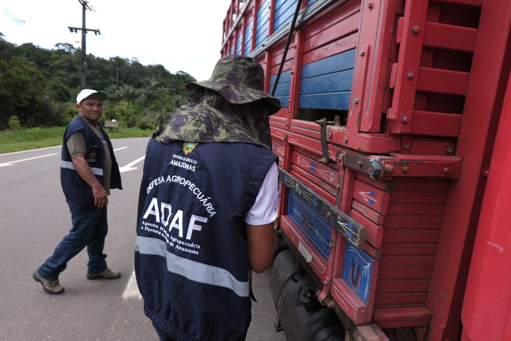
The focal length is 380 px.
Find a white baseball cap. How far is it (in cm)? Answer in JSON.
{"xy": [90, 94], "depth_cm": 300.7}
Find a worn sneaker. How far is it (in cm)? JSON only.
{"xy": [105, 274], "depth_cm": 318.4}
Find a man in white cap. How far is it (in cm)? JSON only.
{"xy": [84, 193], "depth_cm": 288.4}
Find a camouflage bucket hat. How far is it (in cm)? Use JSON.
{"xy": [215, 121], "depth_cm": 146.8}
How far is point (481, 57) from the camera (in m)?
1.432
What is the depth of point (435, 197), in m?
1.542
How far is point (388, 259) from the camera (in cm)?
158.7
